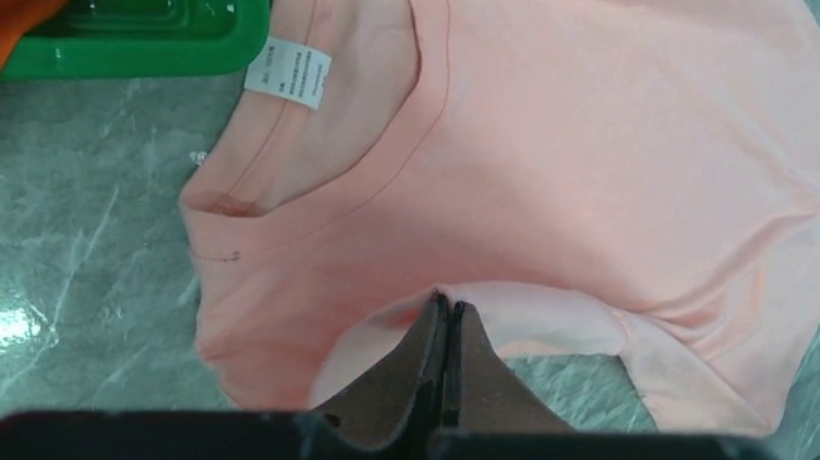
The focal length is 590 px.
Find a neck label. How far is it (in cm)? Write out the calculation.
Position in the image: (288, 72)
Edge pixels: (280, 98), (296, 43)
Size in pixels = sqrt((296 - 280)^2 + (98 - 43)^2) = 57 px
True size: about 2.5 cm
Depth = focal length * true size / size in pixels = 590 * 2.5 / 57 = 25.9 cm
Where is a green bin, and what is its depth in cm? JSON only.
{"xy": [150, 8], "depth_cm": 22.6}
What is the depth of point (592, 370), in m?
0.443
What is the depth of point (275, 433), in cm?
3.3
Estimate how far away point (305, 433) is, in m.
0.037
